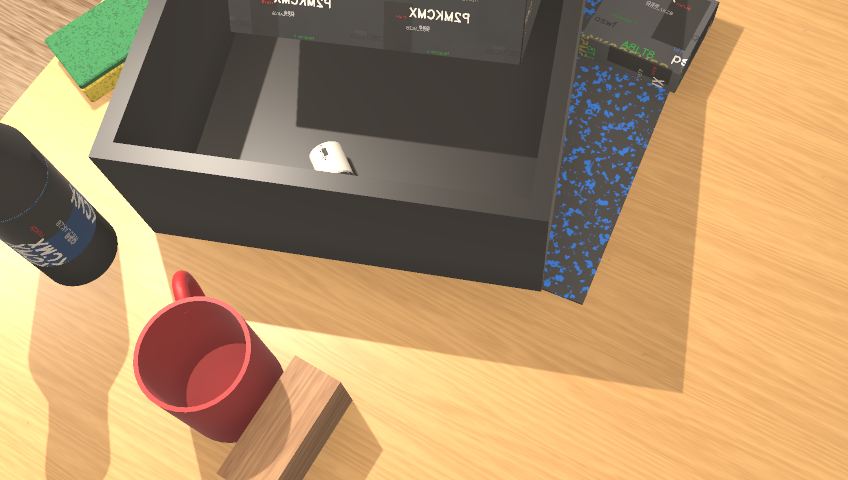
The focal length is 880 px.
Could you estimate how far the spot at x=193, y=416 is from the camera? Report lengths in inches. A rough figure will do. 21
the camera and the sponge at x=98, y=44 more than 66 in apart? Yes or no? no
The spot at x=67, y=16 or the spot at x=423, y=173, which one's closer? spot at x=423, y=173
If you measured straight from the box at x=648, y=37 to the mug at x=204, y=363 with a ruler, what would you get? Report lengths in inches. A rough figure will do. 16
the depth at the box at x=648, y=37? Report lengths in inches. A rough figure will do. 27
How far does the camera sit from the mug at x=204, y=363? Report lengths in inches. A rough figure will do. 25
